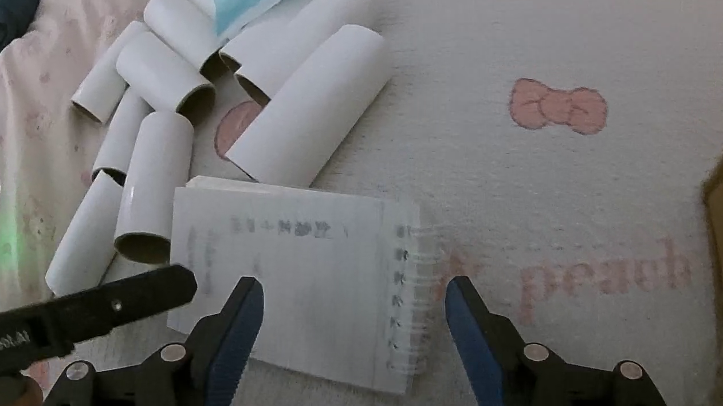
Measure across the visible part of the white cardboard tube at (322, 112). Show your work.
Physical span ~ 4.3 cm
Opposite edges: (285, 82), (347, 133)
Span in the image = sqrt((347 - 285)**2 + (133 - 82)**2) = 80 px
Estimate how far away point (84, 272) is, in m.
0.189
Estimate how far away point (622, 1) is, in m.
0.164
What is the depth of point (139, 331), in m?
0.171
